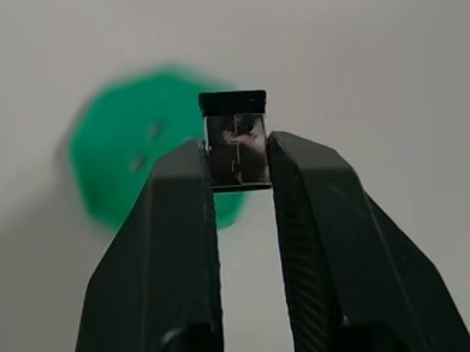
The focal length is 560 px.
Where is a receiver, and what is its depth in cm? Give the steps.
Position in the image: (237, 143)
Edges: (231, 92), (238, 191)
Apparent size = √((238 - 231)² + (191 - 92)²) = 99 px
Physical size ≈ 1.9 cm
Distance = focal length × physical size / apparent size = 560 × 1.9 / 99 = 10.7 cm
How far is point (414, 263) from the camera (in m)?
0.066
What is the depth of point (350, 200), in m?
0.073
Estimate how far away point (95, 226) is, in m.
0.125
